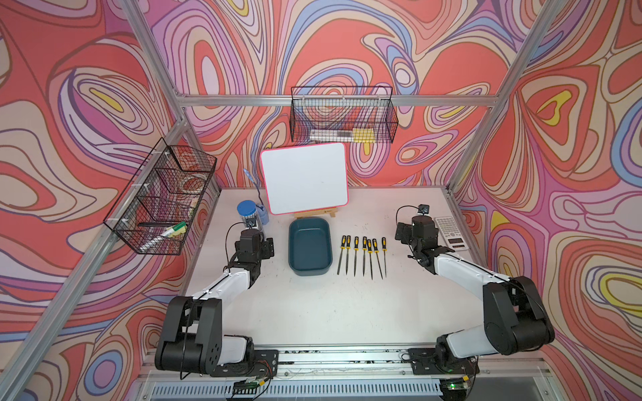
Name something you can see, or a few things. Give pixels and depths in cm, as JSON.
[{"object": "yellow item in basket", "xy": [365, 133], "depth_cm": 92.4}, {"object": "white board pink frame", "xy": [308, 178], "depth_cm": 104.5}]
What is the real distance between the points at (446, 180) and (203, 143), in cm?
116.3
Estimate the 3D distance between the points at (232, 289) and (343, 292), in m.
0.451
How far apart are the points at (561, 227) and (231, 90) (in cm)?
113.4
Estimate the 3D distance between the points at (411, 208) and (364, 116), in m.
0.456
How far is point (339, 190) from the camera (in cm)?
106.5
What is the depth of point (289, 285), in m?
0.921
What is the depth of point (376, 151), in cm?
111.5
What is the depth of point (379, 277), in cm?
92.4
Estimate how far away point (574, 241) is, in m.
0.660
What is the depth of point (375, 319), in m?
0.841
